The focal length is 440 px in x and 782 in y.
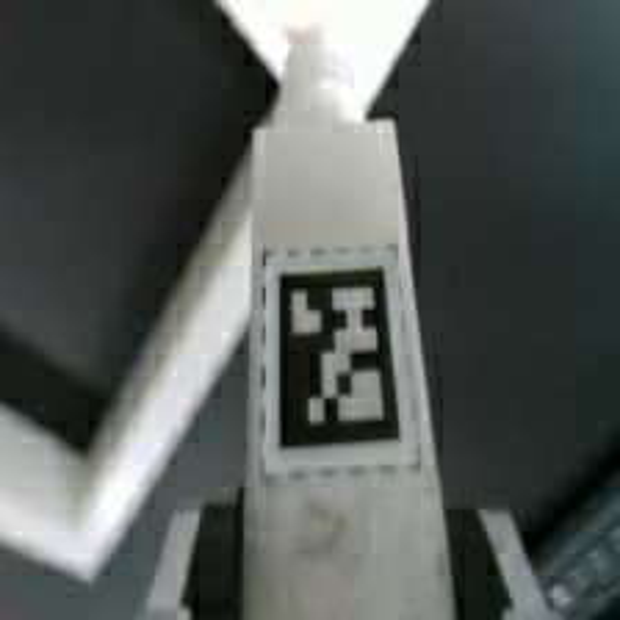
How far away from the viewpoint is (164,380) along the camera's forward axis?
214 millimetres

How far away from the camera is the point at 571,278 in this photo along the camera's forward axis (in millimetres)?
283

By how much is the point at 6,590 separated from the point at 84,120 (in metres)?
0.217

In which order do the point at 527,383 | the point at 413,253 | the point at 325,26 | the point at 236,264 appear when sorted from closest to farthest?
the point at 325,26
the point at 236,264
the point at 413,253
the point at 527,383

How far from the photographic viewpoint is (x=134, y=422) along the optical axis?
0.736 ft

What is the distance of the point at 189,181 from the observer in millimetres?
210

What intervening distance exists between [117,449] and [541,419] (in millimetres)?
296

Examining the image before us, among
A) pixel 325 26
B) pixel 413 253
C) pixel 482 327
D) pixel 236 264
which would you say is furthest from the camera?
pixel 482 327

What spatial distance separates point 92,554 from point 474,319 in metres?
0.244

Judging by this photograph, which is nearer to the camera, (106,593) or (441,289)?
(441,289)

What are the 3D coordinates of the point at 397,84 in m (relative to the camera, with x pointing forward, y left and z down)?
(0.210, -0.040, -0.060)

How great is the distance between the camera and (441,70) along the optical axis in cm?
21.2

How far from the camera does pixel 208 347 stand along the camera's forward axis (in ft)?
0.688

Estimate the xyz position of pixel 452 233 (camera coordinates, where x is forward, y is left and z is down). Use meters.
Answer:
(0.252, -0.079, -0.023)

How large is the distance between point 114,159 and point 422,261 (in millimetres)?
165

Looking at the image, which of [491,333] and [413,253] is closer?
[413,253]

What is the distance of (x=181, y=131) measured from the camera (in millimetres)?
200

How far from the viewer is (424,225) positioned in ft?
0.804

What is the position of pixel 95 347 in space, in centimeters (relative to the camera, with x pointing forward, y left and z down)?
(23.6, 11.8, 1.3)

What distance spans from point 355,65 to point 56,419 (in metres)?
0.201

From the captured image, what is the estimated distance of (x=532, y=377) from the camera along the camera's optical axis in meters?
0.314

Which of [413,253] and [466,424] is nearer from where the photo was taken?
[413,253]
